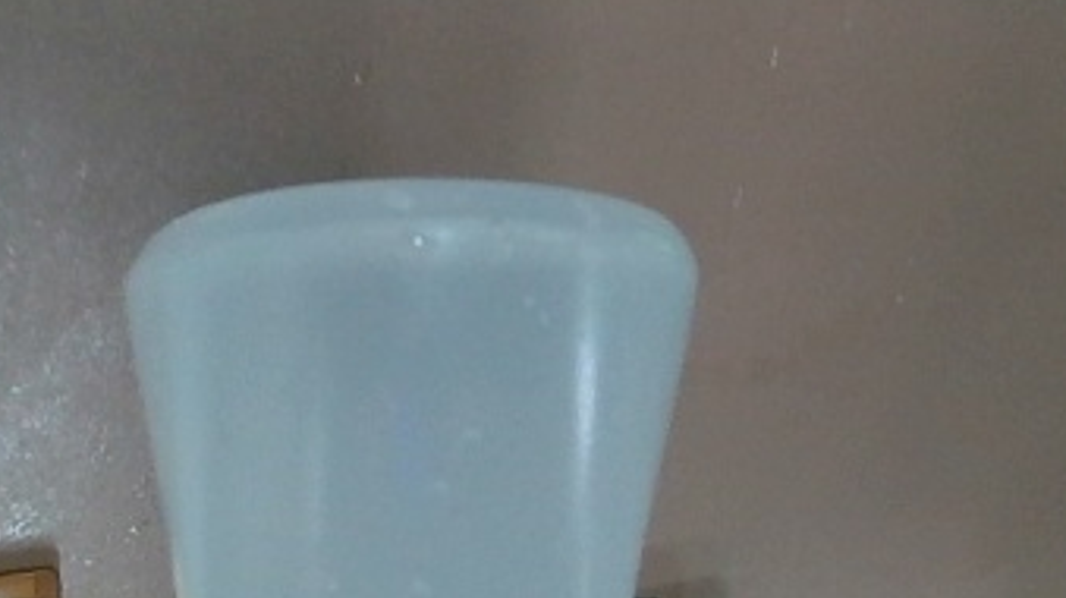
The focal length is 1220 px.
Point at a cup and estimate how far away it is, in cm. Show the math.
Pixel: (407, 382)
Endpoints: (174, 571), (636, 571)
Span in the image = 636 − 174 = 462 px
Actual span ≈ 4.9 cm
Depth = focal length × actual span / span in the image = 1220 × 4.9 / 462 = 12.9 cm
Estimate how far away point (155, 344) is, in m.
0.13
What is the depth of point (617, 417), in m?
0.12
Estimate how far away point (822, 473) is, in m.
0.57
